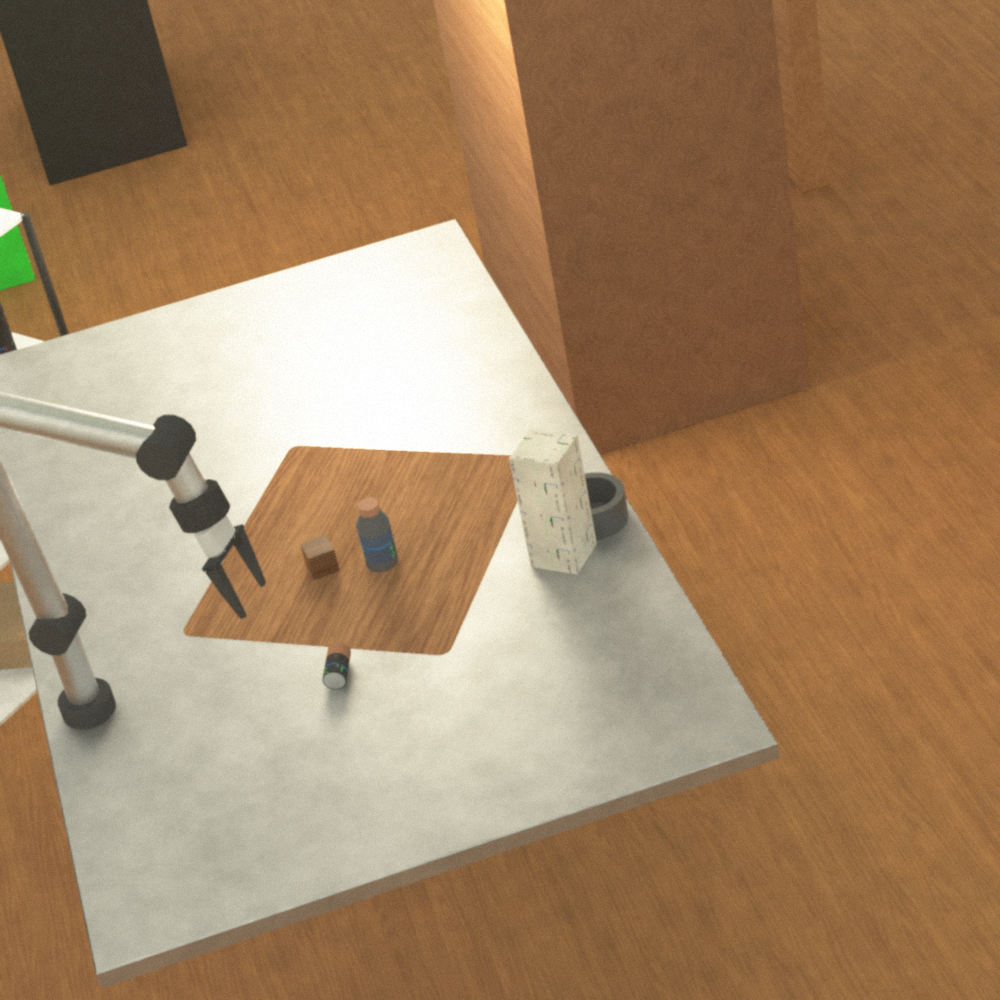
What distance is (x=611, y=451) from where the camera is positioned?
4572 millimetres

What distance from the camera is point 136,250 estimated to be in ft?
18.204

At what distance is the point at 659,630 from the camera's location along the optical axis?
121.78 inches

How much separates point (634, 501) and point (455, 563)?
3.925 ft

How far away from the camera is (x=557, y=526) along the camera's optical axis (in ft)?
10.410

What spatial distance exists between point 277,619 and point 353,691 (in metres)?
0.212

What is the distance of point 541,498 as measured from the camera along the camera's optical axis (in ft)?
10.342

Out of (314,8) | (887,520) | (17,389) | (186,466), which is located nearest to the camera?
(186,466)

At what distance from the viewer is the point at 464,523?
3.354 m

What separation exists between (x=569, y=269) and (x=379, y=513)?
1.186 metres

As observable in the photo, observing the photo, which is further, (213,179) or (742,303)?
(213,179)

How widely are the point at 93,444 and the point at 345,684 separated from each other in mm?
514

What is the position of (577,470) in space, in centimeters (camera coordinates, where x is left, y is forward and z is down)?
(-10.8, 316.5, -4.1)

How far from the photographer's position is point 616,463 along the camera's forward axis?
453.8 centimetres

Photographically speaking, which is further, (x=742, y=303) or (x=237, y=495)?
(x=742, y=303)

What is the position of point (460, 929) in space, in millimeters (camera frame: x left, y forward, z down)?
(63, 3619, 686)

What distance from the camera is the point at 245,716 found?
3092 millimetres
